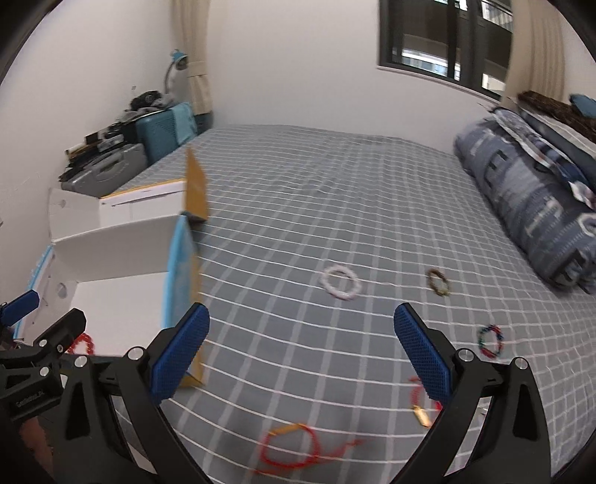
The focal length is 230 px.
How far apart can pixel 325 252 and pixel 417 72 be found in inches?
41.55

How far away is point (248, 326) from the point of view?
0.311 m

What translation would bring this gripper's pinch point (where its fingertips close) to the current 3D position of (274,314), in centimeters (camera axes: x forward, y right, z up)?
(20.0, -4.6, -7.1)

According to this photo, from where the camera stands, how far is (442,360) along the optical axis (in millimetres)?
64

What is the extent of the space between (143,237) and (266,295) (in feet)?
0.769

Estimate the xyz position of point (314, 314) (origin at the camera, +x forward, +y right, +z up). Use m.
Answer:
(0.332, 0.015, -0.108)

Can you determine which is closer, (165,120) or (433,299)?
(433,299)

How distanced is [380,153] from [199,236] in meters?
0.820

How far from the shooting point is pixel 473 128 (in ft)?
2.493

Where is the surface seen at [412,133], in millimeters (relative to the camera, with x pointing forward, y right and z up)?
(985, 549, 557)

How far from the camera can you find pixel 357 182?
0.741 meters

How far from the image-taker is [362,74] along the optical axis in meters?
0.878

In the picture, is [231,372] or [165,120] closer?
[231,372]

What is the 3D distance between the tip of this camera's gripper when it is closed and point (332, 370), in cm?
18.9

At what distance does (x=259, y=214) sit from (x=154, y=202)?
0.290m

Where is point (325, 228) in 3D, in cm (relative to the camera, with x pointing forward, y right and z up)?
(52.4, 4.6, 3.2)

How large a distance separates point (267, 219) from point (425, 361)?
0.500 metres

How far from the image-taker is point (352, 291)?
364 millimetres

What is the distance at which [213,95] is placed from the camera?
1.110 m

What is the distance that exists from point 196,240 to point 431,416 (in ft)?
1.727

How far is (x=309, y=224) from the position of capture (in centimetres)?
53.5

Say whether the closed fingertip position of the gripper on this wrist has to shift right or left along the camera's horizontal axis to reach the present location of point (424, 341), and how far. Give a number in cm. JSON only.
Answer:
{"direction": "right", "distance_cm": 4.7}

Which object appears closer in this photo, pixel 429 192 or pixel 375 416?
pixel 375 416

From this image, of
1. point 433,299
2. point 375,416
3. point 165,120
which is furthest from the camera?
point 165,120

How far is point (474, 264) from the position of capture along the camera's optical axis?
1.394 feet

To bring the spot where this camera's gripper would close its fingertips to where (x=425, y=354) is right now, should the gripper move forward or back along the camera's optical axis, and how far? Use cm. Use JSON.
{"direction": "back", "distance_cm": 5.5}

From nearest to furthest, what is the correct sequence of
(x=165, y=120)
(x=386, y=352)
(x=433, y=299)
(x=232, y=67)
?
(x=386, y=352) → (x=433, y=299) → (x=165, y=120) → (x=232, y=67)
